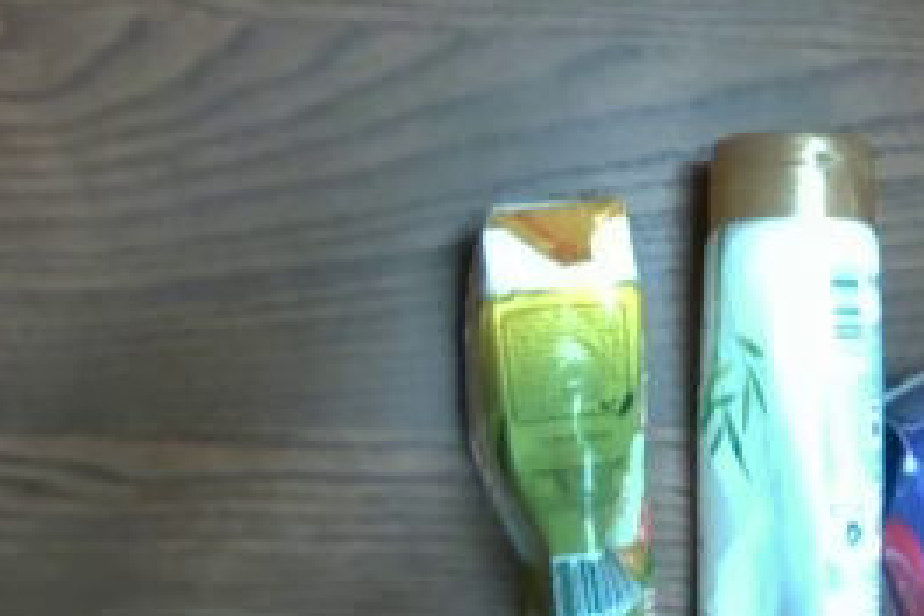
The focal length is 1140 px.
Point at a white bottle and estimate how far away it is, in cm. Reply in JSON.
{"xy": [789, 355], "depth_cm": 30.7}
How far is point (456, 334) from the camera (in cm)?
34.2
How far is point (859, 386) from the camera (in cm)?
30.7
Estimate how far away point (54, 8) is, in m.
0.328
